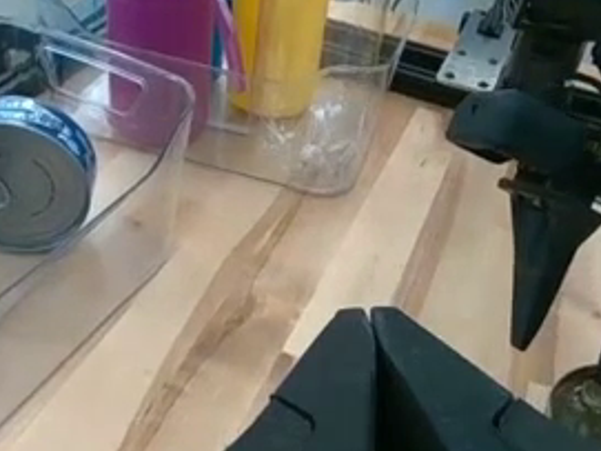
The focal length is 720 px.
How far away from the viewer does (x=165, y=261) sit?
44.0cm

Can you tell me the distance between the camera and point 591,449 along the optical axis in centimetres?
6.5

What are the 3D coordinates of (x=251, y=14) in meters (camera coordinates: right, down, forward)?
(-0.034, -0.149, 0.504)

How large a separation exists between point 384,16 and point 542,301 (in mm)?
265

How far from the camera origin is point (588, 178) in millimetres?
306

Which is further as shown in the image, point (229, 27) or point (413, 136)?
point (413, 136)

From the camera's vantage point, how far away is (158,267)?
434 millimetres

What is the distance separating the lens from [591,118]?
61.9 cm

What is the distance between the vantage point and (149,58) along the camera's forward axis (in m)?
0.464

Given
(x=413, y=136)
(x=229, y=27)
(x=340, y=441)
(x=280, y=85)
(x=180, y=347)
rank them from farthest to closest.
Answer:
(x=413, y=136) → (x=280, y=85) → (x=229, y=27) → (x=180, y=347) → (x=340, y=441)

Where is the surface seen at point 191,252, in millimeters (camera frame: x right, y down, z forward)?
(-67, 16, 448)

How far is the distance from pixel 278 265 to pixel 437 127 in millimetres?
228

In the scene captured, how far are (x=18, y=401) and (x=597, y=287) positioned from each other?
0.354 metres

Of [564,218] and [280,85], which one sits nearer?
[564,218]

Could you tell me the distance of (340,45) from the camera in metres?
0.518

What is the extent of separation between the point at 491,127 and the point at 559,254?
0.224 feet

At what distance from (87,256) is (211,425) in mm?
141

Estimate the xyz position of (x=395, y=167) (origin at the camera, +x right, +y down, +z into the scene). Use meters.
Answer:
(0.073, -0.044, 0.549)

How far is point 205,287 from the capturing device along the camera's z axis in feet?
1.394

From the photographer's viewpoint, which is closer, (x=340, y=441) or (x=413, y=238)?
(x=340, y=441)

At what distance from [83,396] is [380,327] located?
29.3 cm

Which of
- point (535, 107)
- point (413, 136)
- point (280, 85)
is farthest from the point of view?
point (413, 136)

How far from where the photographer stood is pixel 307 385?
0.078 m
